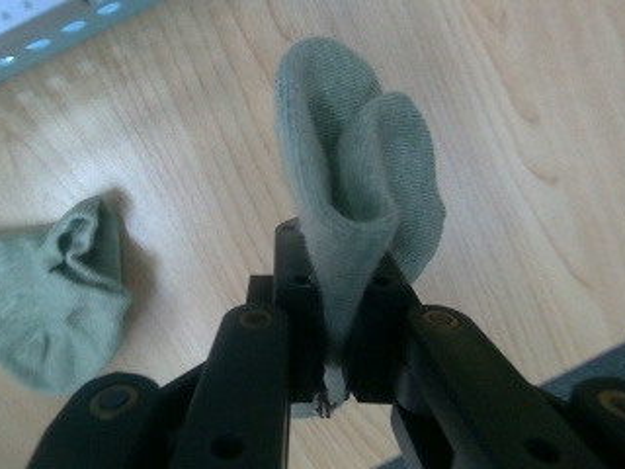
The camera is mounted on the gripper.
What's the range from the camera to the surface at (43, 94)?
Its depth is about 17.5 cm.
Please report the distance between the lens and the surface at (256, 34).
Its depth is about 18.6 cm.
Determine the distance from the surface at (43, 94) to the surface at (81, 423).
Just about 17.3 cm.
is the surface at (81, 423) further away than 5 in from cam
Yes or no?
No
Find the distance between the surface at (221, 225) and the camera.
The surface at (221, 225) sits about 20.2 cm away.
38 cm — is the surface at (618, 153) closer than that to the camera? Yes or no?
Yes
